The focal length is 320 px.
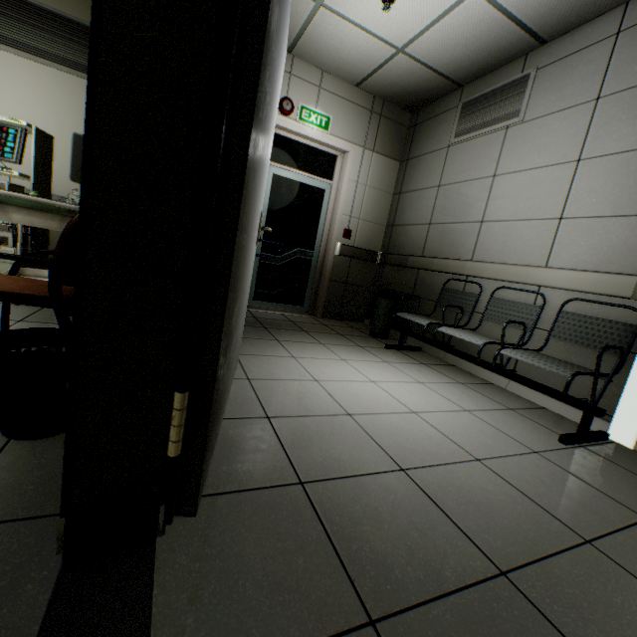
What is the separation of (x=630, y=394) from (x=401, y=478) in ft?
6.67

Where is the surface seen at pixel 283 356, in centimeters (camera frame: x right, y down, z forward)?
(-30, 33, 273)

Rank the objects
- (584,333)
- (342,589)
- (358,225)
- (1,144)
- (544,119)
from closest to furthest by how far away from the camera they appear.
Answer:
1. (342,589)
2. (584,333)
3. (1,144)
4. (544,119)
5. (358,225)

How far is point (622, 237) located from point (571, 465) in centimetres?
179

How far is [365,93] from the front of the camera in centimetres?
451

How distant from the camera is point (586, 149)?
8.79 ft

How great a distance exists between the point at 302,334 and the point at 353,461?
2.29 metres

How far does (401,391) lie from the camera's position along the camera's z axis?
8.04ft

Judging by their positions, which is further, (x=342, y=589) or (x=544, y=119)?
(x=544, y=119)

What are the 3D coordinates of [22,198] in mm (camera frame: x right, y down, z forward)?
(-1748, -708, 1880)

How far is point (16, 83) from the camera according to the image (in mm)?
3113

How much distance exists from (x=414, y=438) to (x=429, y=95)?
453 cm

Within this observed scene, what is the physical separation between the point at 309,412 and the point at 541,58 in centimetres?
401

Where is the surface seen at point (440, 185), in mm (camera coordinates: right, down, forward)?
(1588, -1731, 4148)

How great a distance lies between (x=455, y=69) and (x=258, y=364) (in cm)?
401

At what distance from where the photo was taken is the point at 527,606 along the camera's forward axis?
0.91m

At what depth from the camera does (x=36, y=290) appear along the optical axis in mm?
1517

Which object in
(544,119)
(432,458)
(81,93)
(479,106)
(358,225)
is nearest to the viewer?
(432,458)

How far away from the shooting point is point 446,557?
102 cm

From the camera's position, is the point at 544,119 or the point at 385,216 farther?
the point at 385,216

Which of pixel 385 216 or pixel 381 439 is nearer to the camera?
pixel 381 439

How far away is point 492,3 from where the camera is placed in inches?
109

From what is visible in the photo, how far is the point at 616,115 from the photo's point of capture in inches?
99.1
